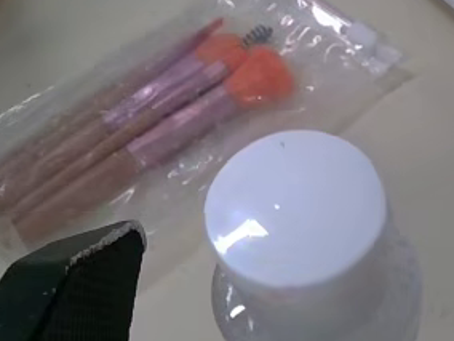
What is the position of the white-capped bottle expressed in the camera frame? Axes: x right, y down, z forward. Answer in centimeters. [0.1, 1.1, 7.1]
